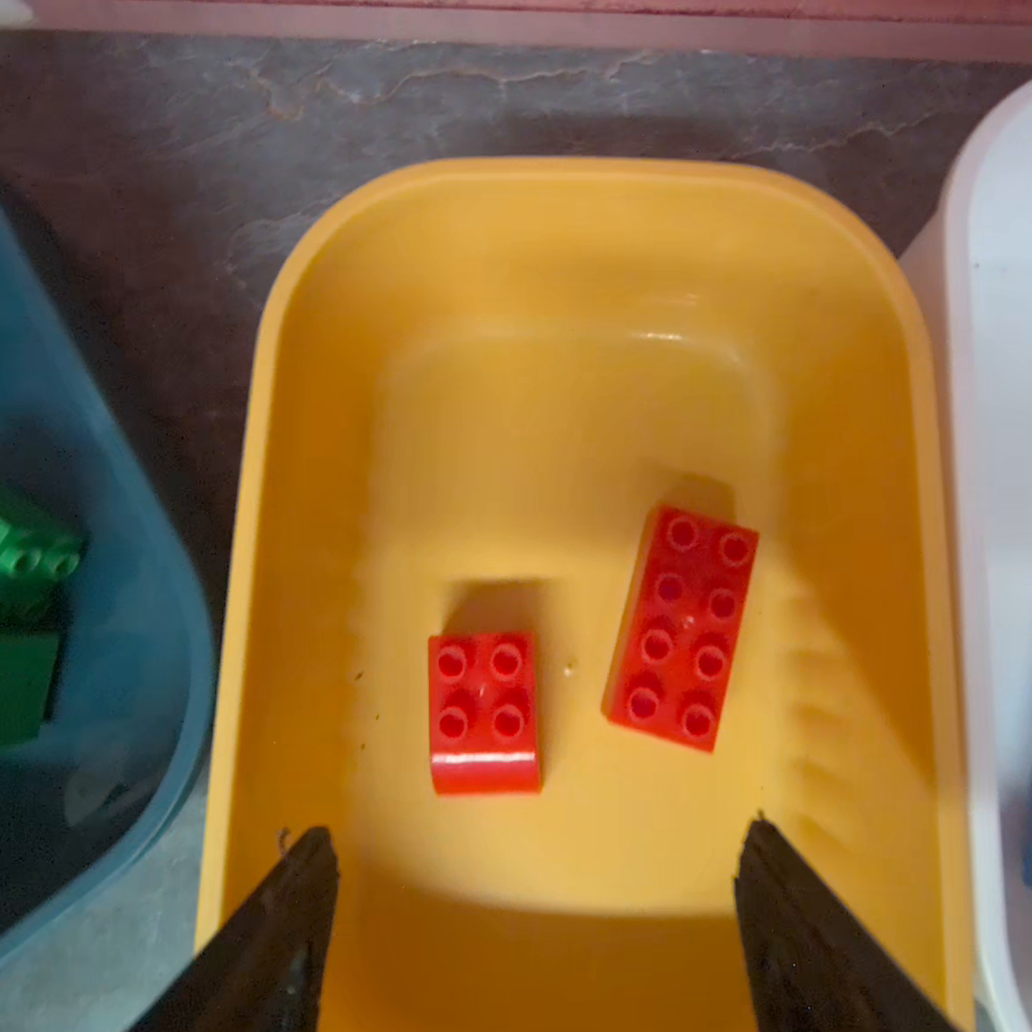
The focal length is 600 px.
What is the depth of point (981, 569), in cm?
13.7
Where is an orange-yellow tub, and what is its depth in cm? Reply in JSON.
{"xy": [591, 176], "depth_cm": 15.4}
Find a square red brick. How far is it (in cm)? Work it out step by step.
Position in the image: (483, 709)
Endpoints: (429, 715), (538, 711)
Size in pixels = √((538 - 429)² + (715 - 711)²) = 109 px
Physical size ≈ 3.1 cm
Distance from the camera = focal length × physical size / size in pixels = 600 × 3.1 / 109 = 17.1 cm
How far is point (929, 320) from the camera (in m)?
0.152
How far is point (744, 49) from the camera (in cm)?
23.4
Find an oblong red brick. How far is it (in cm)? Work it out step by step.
Position in the image: (684, 626)
Endpoints: (627, 614), (736, 640)
Size in pixels = √((736 - 627)² + (640 - 614)²) = 112 px
Physical size ≈ 3.3 cm
Distance from the camera = focal length × physical size / size in pixels = 600 × 3.3 / 112 = 17.7 cm
